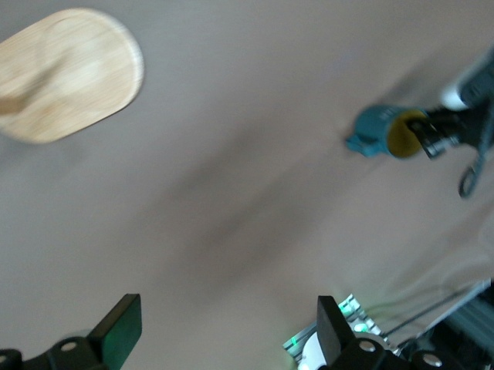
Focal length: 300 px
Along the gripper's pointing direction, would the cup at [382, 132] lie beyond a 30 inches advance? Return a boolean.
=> False
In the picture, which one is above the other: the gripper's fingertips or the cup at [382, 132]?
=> The cup at [382, 132].
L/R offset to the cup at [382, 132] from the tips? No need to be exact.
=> Right 8 inches.
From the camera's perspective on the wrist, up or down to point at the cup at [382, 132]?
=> Up.
